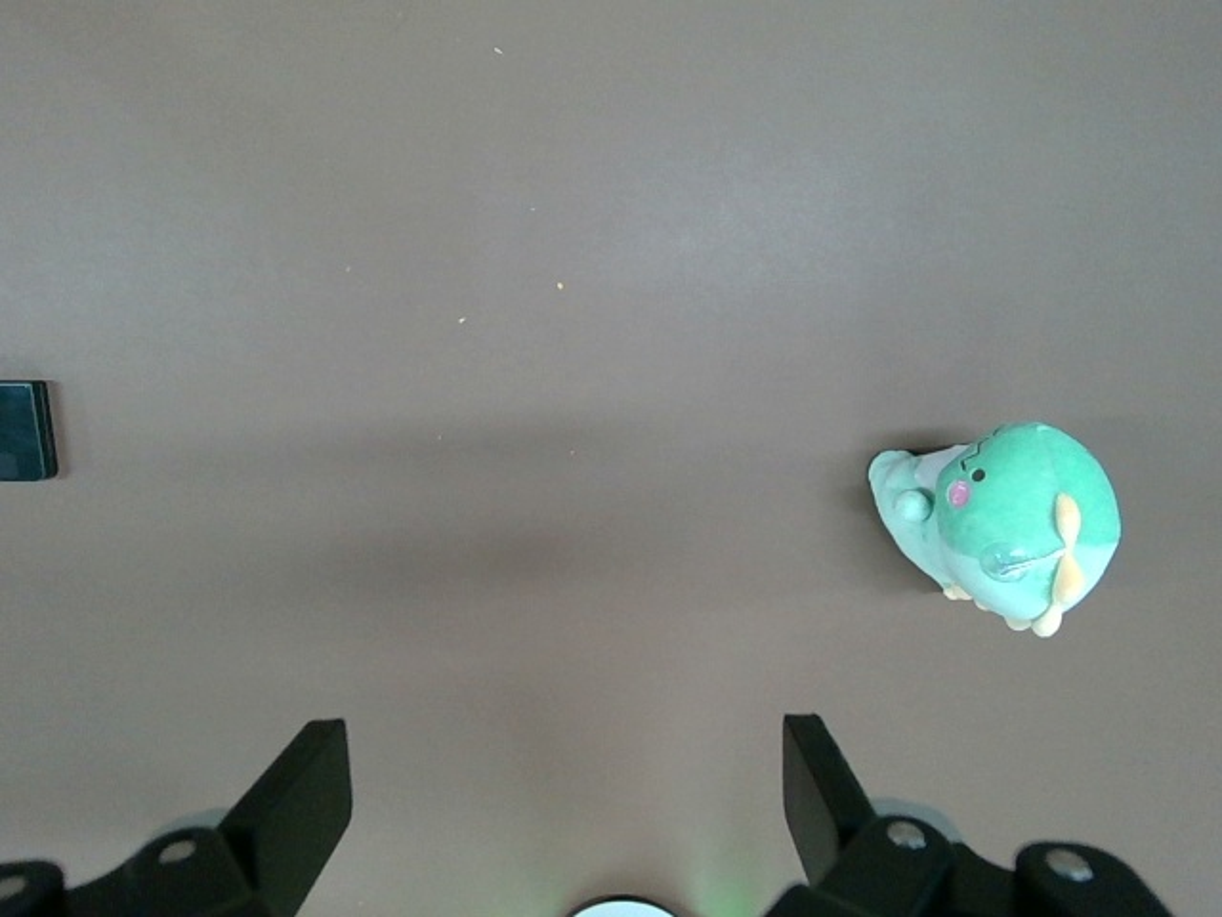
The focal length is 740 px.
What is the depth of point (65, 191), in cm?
57.9
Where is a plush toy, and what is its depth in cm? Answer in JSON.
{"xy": [1007, 516], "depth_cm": 43.8}
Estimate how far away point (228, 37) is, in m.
0.554
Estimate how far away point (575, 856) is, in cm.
68.4
